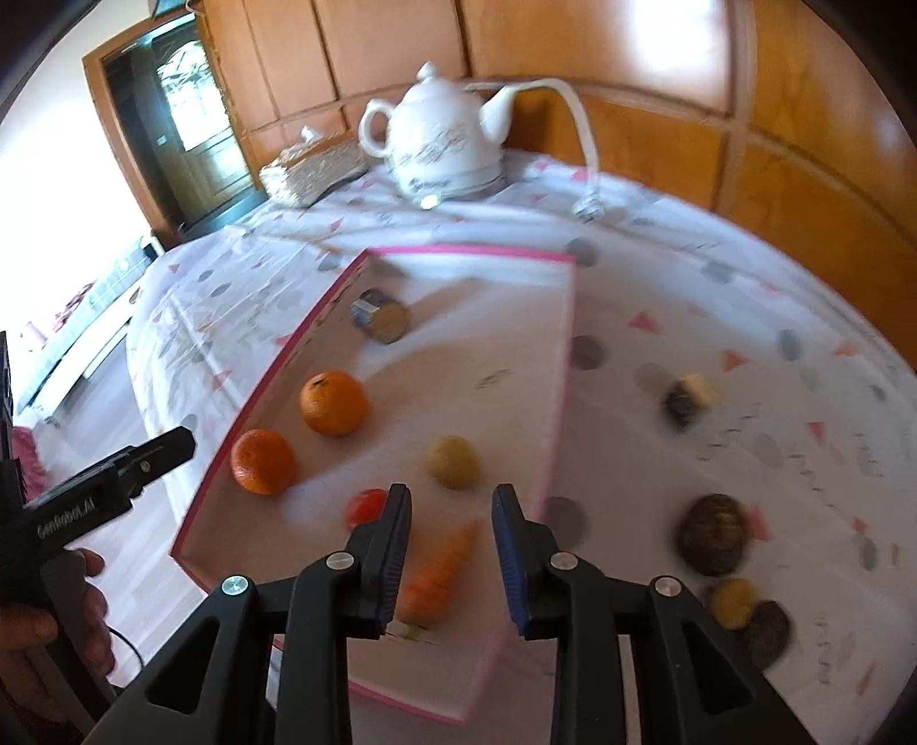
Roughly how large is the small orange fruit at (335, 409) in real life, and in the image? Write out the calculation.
Physical span ≈ 4.0 cm
Opposite edges: (322, 373), (344, 434)
Apparent span = √((344 − 322)² + (434 − 373)²) = 65 px
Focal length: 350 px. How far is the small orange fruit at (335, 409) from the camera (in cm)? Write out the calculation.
Depth = focal length × physical span / apparent span = 350 × 4.0 / 65 = 21.5 cm
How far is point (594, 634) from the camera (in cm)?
5.2
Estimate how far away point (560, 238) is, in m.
0.29
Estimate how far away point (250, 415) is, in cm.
21.4
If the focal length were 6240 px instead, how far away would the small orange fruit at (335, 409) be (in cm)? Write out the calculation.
Depth = focal length × physical span / apparent span = 6240 × 4.0 / 65 = 384.0 cm
